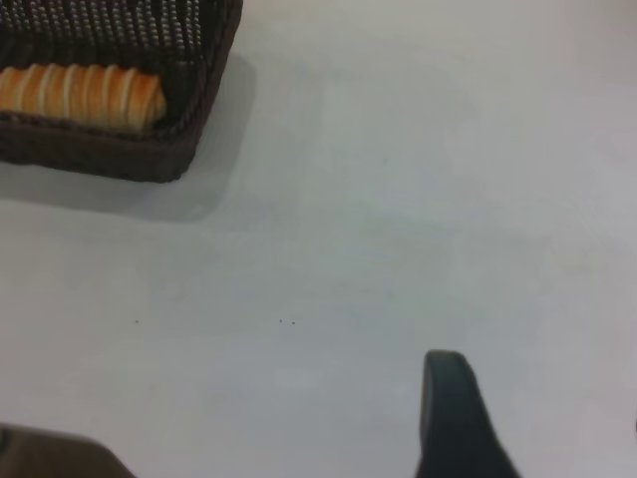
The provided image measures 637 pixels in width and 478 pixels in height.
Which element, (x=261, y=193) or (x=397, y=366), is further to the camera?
(x=261, y=193)

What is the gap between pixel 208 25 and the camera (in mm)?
564

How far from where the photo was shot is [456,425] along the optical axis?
0.095 m

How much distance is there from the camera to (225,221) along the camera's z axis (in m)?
0.506

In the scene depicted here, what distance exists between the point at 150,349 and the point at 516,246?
11.85 inches

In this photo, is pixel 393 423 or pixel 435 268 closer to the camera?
pixel 393 423

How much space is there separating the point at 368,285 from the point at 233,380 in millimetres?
127

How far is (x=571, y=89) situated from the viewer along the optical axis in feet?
1.948

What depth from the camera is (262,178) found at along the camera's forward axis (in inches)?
20.88

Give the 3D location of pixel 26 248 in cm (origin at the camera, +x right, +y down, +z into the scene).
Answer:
(-23.3, 0.8, 48.7)

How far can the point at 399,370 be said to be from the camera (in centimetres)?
44.4

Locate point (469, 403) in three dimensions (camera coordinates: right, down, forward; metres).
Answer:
(0.025, 0.028, 0.102)

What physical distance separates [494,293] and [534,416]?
0.096 m

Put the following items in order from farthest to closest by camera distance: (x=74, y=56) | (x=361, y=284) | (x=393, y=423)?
1. (x=74, y=56)
2. (x=361, y=284)
3. (x=393, y=423)

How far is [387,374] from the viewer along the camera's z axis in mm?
442

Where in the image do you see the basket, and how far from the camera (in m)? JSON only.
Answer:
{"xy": [120, 158], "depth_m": 0.470}

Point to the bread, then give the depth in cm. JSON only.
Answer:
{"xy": [85, 94], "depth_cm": 50.6}

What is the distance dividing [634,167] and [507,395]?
253 mm

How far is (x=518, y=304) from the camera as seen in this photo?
47.4cm
